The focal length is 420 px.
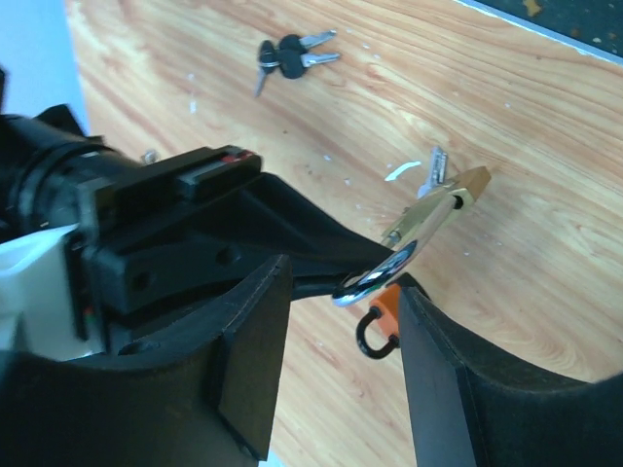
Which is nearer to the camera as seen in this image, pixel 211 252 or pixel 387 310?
pixel 211 252

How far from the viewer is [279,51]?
320 mm

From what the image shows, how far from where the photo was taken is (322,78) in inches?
12.36

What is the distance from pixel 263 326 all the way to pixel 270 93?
0.287m

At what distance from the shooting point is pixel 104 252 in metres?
0.146

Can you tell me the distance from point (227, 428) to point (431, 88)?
0.233 metres

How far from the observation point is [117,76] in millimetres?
551

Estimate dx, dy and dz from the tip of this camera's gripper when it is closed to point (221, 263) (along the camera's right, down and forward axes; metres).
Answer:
(-0.045, -0.008, 0.021)

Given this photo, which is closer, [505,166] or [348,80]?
[505,166]

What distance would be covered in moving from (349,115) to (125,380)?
0.942 feet

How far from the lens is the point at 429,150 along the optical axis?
273 mm

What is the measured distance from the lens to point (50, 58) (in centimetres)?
66.9

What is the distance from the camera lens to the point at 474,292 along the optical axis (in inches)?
11.44

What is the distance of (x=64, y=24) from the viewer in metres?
0.652

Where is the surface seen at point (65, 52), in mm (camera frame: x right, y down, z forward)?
(-381, -282, 677)

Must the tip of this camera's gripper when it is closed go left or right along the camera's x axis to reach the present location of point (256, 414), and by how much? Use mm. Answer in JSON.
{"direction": "left", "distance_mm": 23}

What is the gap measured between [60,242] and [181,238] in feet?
0.130

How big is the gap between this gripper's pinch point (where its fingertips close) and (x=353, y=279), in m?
0.042

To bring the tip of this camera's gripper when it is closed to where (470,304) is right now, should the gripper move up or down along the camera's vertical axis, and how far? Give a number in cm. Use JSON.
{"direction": "down", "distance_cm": 3.1}

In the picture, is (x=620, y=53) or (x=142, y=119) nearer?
(x=620, y=53)

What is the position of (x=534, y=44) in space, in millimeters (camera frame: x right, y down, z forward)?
(114, -96, 206)

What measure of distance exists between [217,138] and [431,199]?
0.294m

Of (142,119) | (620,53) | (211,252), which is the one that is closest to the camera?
(211,252)

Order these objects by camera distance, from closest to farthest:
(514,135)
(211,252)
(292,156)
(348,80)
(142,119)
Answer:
1. (211,252)
2. (514,135)
3. (348,80)
4. (292,156)
5. (142,119)

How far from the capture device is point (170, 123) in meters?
0.500

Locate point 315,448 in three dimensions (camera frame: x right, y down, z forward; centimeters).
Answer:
(0.7, 29.8, 57.8)

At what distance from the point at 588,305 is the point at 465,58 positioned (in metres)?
0.161
